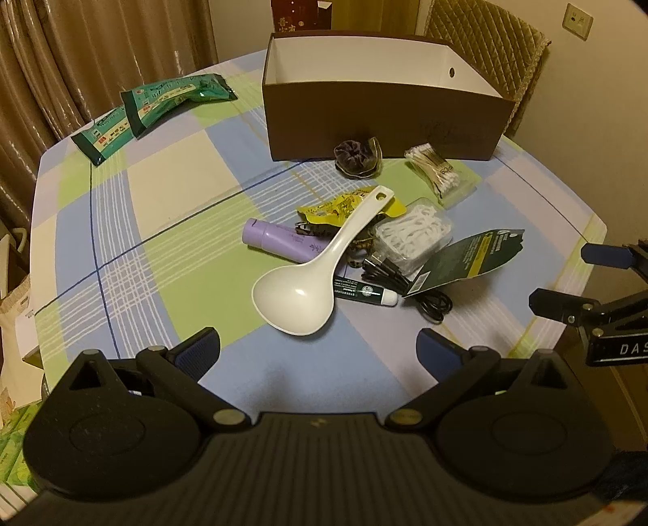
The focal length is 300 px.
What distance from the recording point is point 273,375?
0.240 metres

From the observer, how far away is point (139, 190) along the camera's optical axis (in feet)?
1.173

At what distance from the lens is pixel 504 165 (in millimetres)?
398

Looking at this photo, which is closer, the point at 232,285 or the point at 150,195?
the point at 232,285

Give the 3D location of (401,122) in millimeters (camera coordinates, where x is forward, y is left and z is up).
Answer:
(337, -101, 169)

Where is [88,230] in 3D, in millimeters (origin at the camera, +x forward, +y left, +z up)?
(322, 315, 39)

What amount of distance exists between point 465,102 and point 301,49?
29.3cm

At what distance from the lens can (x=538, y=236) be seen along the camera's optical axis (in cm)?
32.6

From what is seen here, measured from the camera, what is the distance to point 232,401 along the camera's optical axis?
0.742ft

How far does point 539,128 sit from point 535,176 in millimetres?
473

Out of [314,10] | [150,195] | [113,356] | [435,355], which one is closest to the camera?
[435,355]

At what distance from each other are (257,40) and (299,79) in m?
0.587

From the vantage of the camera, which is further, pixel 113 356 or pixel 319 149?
pixel 319 149

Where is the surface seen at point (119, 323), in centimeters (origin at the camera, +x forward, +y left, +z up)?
(26.0, 20.9, -6.7)

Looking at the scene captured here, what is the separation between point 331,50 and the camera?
432 mm

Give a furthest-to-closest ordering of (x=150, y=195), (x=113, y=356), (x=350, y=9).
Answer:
1. (x=350, y=9)
2. (x=150, y=195)
3. (x=113, y=356)

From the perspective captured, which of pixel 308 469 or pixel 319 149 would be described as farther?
pixel 319 149

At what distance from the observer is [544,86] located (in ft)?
1.847

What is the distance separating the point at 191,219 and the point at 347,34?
1.326 ft

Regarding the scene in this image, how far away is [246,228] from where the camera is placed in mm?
292

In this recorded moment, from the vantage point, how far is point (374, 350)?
252 millimetres

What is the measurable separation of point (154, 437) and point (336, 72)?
1.852ft

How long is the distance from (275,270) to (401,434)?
0.754 ft
